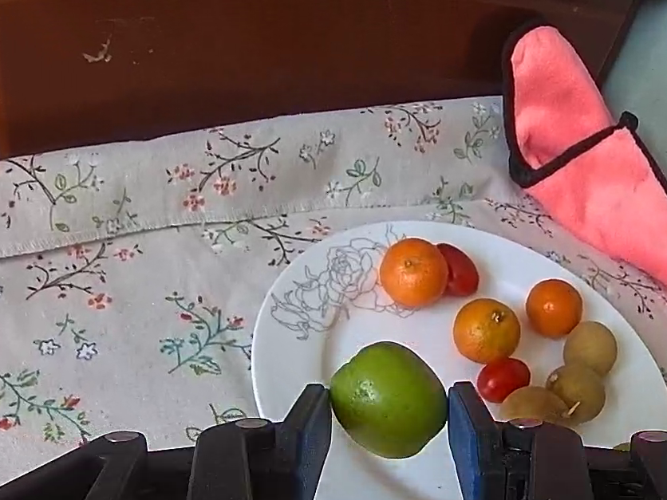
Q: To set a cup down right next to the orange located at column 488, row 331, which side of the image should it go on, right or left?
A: Right.
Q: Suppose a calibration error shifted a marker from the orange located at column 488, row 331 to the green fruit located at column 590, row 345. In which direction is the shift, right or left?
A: Right.
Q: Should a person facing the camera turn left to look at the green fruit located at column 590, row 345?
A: Yes.
